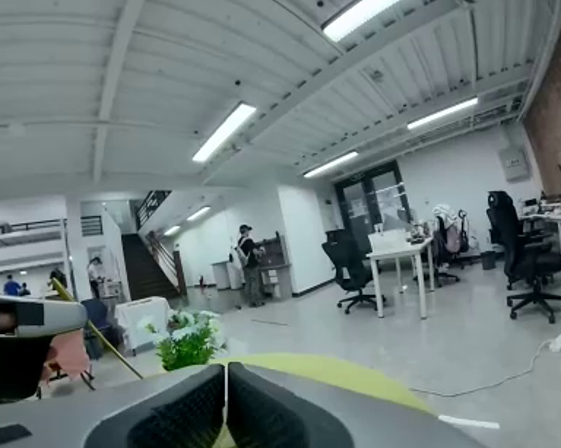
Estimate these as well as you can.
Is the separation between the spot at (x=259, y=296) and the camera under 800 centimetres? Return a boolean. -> True
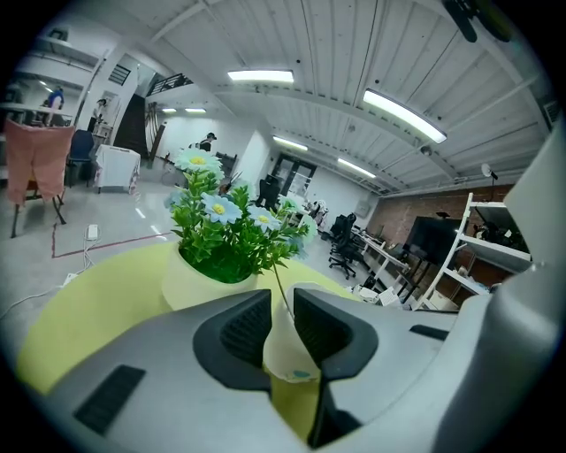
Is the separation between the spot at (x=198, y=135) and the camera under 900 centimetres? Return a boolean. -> True
